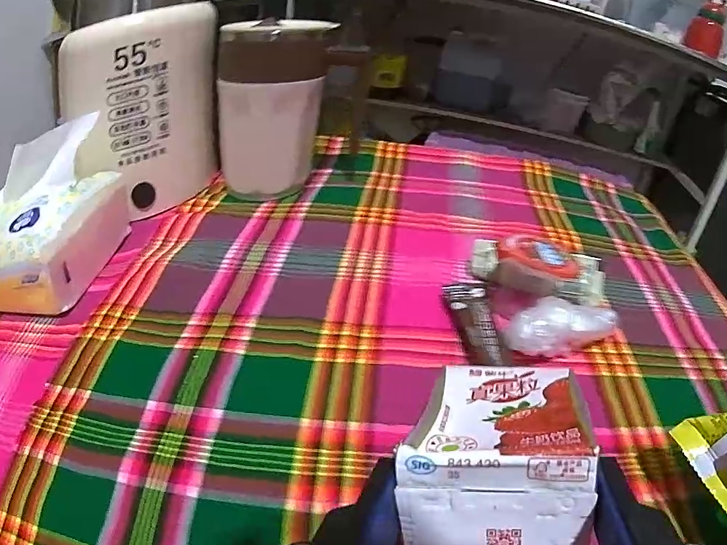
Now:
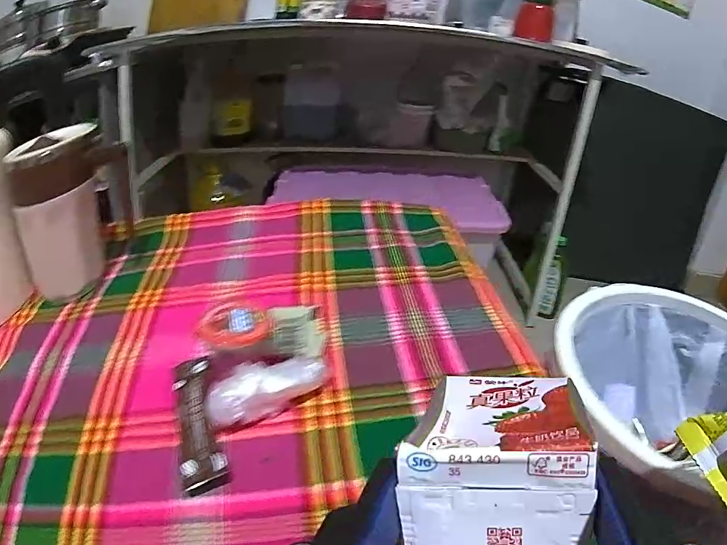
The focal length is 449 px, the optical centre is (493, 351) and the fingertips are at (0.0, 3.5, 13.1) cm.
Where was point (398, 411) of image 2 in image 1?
[676, 371]
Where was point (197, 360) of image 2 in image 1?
[470, 285]
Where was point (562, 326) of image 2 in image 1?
out of view
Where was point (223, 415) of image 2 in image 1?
[527, 344]
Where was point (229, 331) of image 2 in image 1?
[543, 261]
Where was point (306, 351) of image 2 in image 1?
[588, 299]
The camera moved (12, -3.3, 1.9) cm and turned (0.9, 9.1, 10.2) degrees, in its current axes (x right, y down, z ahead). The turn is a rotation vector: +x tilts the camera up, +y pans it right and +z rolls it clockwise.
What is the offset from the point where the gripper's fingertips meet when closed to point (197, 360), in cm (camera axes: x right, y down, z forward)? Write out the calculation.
Same point in image 1: (470, 285)
Lens distortion: too large to triangulate
Estimated depth ≈ 22.6 cm
Right of the camera ≈ -17.7 cm
Down from the camera ≈ 0.5 cm
Offset = (right, down, depth) - fingertips = (-17.7, 0.5, 22.6) - (0.0, 3.5, 13.1) = (-17.7, -3.0, 9.5) cm
Would closing now pinch that exact spot? no
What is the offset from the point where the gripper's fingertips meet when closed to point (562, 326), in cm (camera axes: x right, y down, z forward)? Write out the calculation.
Same point in image 1: out of view, so can't triangulate
Estimated depth ≈ 32.9 cm
Right of the camera = (x - centre x) · depth / focal length = (562 - 493) · 32.9 / 449 = 5.1 cm
Down from the camera = (y - centre y) · depth / focal length = (326 - 351) · 32.9 / 449 = -1.8 cm
Offset = (right, down, depth) - fingertips = (5.1, -1.8, 32.9) - (0.0, 3.5, 13.1) = (5.1, -5.3, 19.8) cm
Would closing now pinch that exact spot? no
